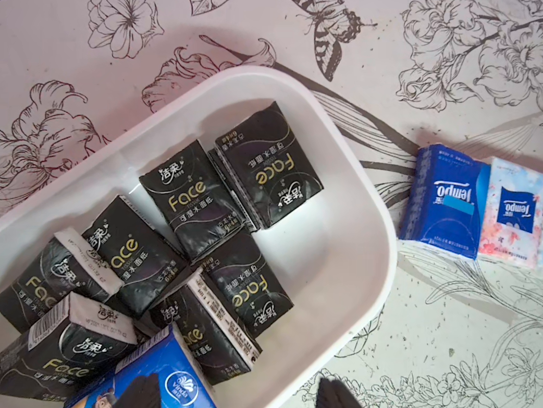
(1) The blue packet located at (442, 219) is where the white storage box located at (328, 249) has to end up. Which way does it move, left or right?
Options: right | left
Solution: right
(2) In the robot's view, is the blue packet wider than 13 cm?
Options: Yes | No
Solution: No
